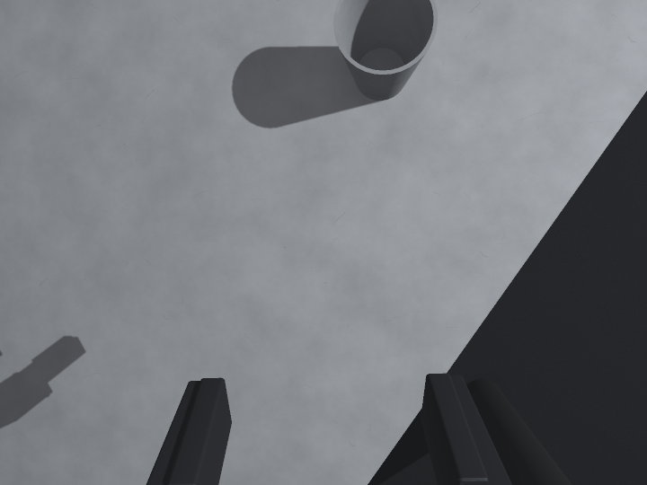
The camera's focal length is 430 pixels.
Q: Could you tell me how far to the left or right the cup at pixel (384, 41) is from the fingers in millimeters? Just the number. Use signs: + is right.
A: 61
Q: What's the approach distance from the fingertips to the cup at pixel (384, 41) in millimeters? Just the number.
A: 358
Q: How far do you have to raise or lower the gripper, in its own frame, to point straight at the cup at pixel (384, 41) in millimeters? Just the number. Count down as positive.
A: -86
